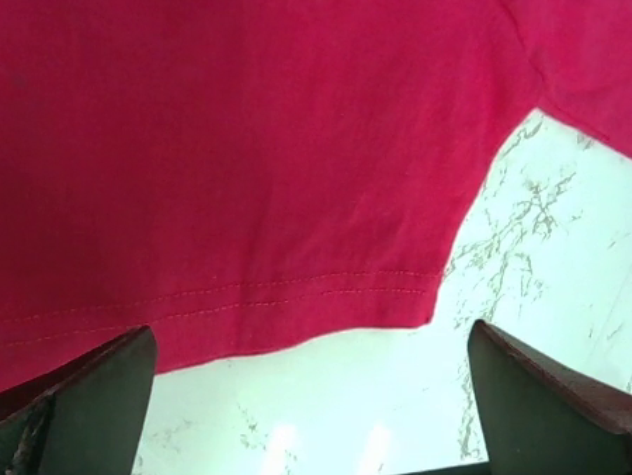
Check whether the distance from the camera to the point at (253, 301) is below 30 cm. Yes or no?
yes
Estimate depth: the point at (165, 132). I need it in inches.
approx. 5.7 in
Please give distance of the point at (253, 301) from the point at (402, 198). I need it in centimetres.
approx. 6.2 cm
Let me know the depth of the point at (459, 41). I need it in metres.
approx. 0.179 m
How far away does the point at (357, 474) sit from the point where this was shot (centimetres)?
approx. 23.3 cm
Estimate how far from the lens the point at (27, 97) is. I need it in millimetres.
approx. 128 mm
